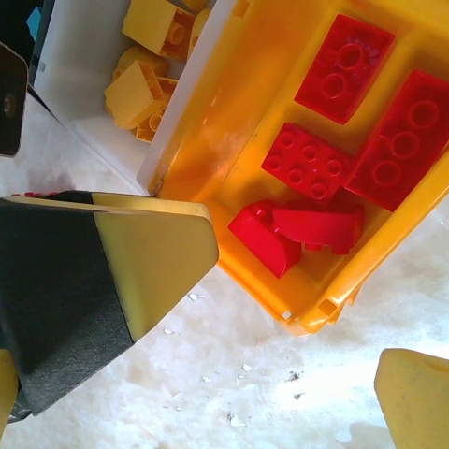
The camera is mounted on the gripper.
Input: Left or right: which lateral move takes the gripper away from the orange bin at (242, 103)?
Output: left
Input: Quick question: does the yellow lego at (134, 95) need to move left to line up with the motionless gripper?
Output: No.
Input: Moving the orange bin at (242, 103) toward the red lego at (336, 84): is that a move to the left or to the right in this view?
Output: right
